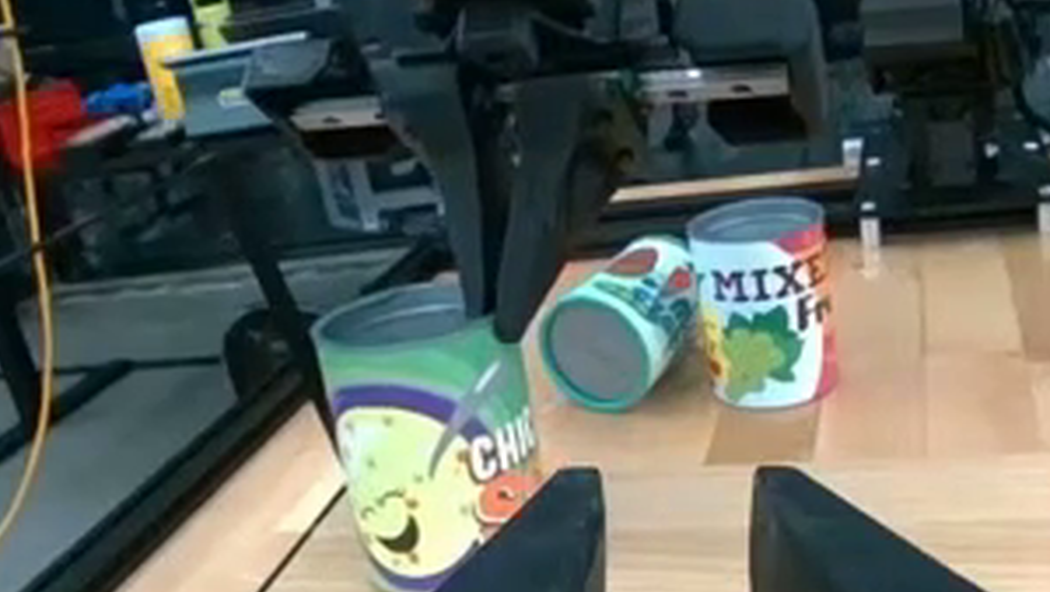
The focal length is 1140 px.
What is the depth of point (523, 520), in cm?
9.2
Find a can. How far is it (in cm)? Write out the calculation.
Pixel: (421, 369)
Opposite edges: (340, 458), (531, 416)
Size in pixels = sqrt((531 - 340)**2 + (458 - 416)**2) = 196 px
True size ~ 6.1 cm
Distance = focal length * true size / size in pixels = 1140 * 6.1 / 196 = 35.5 cm
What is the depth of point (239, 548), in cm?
49.9
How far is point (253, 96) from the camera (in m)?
0.370
